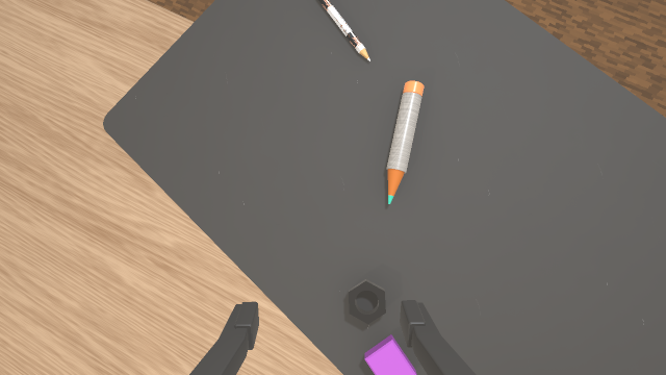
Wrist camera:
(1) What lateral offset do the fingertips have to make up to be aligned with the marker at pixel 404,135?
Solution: right: 73 mm
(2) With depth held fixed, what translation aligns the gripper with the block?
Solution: right: 52 mm and down: 133 mm
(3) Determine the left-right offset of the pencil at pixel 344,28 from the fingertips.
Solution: right: 21 mm
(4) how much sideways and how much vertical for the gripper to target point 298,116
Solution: left: 27 mm and up: 55 mm
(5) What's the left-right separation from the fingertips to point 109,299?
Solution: left: 215 mm
